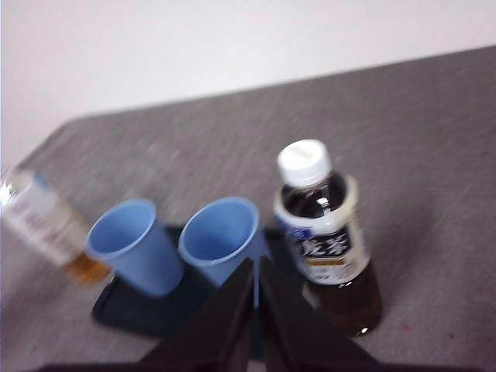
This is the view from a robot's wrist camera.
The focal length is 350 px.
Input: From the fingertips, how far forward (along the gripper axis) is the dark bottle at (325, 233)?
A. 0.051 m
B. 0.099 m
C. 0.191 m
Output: B
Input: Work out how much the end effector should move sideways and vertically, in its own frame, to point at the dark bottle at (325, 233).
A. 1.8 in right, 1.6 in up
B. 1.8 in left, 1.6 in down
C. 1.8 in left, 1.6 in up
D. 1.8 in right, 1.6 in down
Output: D
